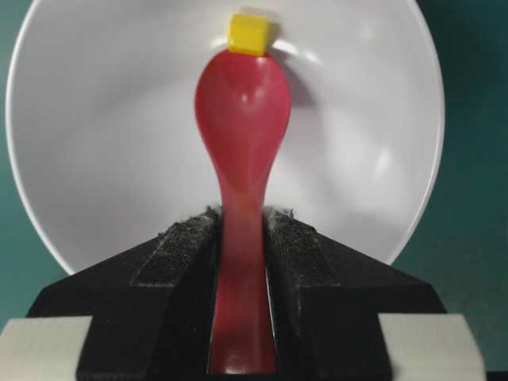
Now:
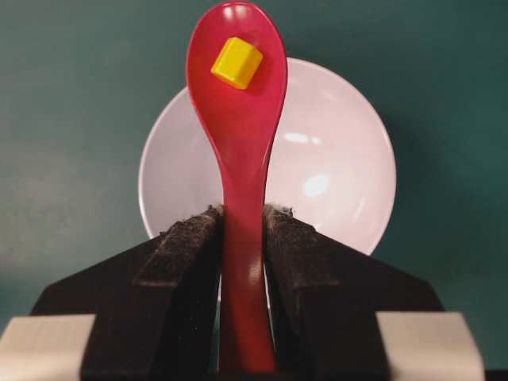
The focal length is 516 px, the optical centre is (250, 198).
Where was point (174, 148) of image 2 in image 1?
[70, 60]
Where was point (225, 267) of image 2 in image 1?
moved
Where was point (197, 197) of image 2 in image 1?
[120, 131]
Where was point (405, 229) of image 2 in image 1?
[437, 179]
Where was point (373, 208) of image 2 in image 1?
[396, 177]
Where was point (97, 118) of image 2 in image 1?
out of view
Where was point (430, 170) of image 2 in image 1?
[488, 86]
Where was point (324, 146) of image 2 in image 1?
[321, 46]
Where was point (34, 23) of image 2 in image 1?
out of view
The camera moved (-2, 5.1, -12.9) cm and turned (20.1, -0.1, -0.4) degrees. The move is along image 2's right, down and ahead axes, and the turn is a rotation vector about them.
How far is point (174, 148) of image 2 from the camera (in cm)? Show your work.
Match in image 1: (70, 60)
Lens distortion: small
With the camera's turn undone = (70, 60) rotated by (-20.1, 0.1, 0.4) degrees = (77, 243)
Shift in x = 77 - 174 = -97 px
Pixels from centre = 77 - 250 = -173 px
Depth = (focal length · move right - pixels from centre · move ahead) / shift = (516 · (-2) - (-173) · (-12.9)) / (-97) = (-1032 - 2231.7) / (-97) = -3263.7 / (-97) = 33.6 cm
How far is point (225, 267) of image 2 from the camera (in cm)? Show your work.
Match in image 1: it moved, so can't triangulate
Estimated depth ≈ 15.7 cm
